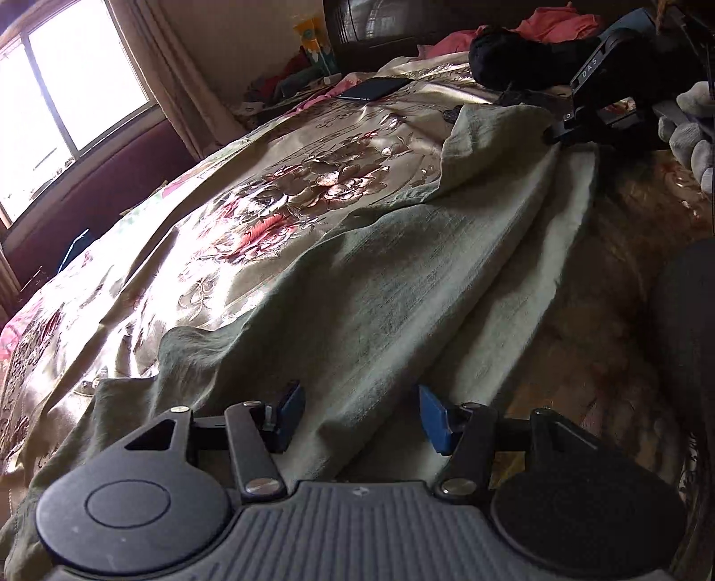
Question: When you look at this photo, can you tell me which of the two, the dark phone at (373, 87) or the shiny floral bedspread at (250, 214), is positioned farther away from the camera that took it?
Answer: I'd go with the dark phone.

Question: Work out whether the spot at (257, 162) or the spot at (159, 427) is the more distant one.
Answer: The spot at (257, 162) is the more distant one.

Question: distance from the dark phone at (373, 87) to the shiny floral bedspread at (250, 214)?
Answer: That's roughly 72.7 cm.

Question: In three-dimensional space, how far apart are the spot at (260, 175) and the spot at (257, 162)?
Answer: Straight line: 11.0 cm.

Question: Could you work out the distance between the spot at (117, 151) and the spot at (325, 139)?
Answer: They're about 182.7 cm apart.

